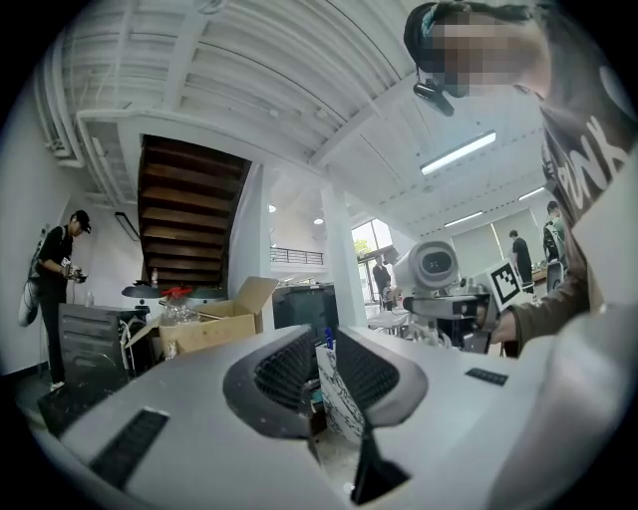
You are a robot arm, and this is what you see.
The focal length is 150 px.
Where in the image do you see the open cardboard box, and how far from the camera (in m)? (Use "NOT_FOUND" if it's out of view.)
Answer:
214,323, 0.7 m
Between pixel 291,155 and pixel 357,143, how far is it? Round it.
Answer:
roughly 0.8 m
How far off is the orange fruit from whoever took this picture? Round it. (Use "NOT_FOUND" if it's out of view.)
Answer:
NOT_FOUND
